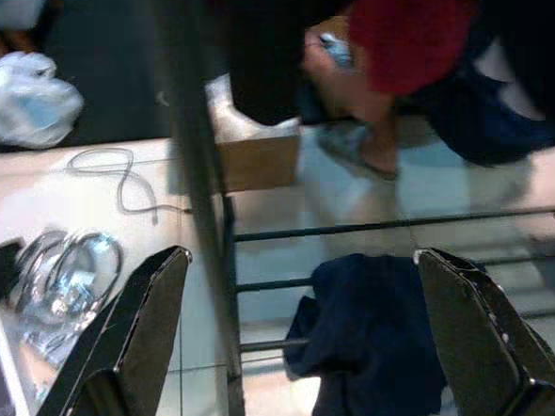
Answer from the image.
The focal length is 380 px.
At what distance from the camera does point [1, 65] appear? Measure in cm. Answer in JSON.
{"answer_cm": 93.2}
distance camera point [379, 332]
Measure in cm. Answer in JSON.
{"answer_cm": 68.3}
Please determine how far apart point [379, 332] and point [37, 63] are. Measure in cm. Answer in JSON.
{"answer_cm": 101.8}
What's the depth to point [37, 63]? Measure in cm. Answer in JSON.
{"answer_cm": 96.5}
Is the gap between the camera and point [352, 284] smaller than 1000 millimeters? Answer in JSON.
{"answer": true}
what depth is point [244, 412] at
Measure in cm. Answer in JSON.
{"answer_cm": 61.6}
